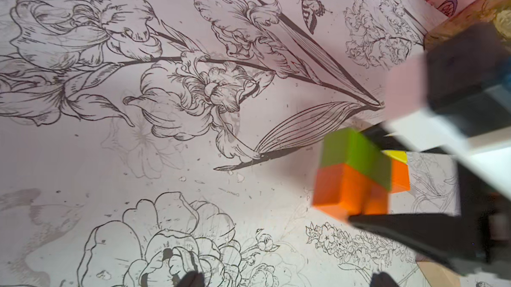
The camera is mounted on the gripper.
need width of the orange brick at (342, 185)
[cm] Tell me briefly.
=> I'd say 3.9 cm.
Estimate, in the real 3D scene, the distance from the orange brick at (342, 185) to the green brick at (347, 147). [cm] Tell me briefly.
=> Roughly 2.8 cm.
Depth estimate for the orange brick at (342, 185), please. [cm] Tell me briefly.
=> 20.5 cm or so.
